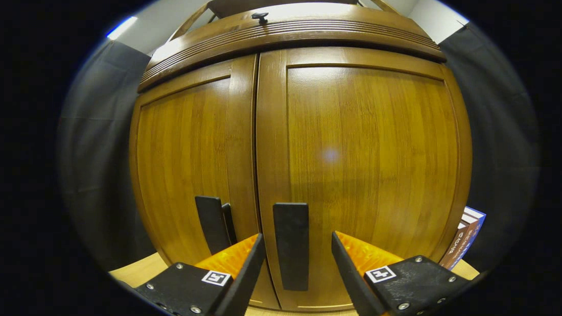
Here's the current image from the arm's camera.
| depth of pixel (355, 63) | 14.1 cm. |
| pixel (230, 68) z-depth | 17.4 cm. |
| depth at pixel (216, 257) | 8.9 cm. |
